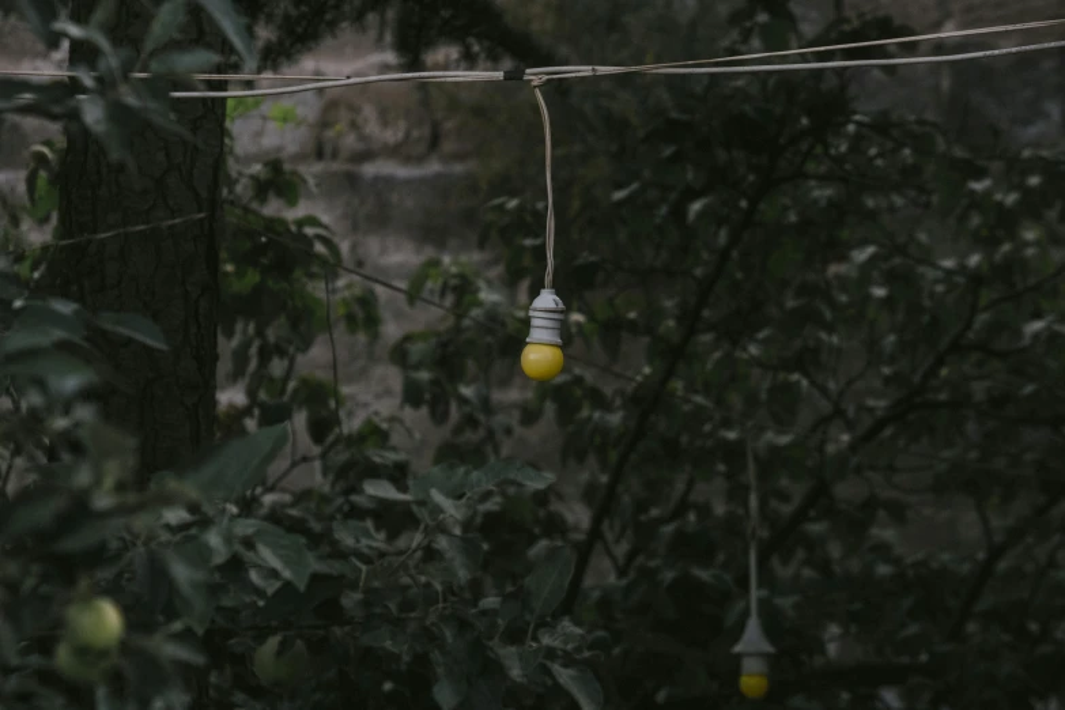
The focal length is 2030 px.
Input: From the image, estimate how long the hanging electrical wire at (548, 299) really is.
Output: 0.31 meters.
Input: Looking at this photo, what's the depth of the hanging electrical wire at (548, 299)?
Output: Roughly 2.09 meters.
